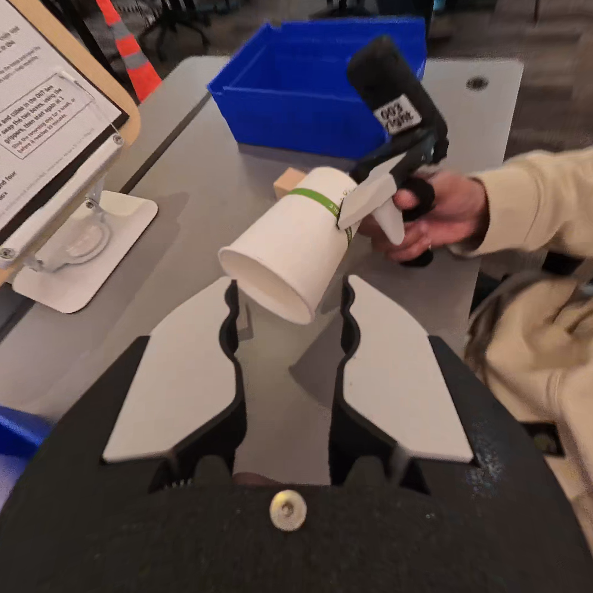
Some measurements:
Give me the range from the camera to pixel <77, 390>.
approx. 14.6 inches

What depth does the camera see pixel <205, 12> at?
approx. 108.2 inches

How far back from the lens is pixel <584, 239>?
approx. 13.2 inches

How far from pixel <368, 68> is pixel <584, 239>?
approx. 11.7 inches

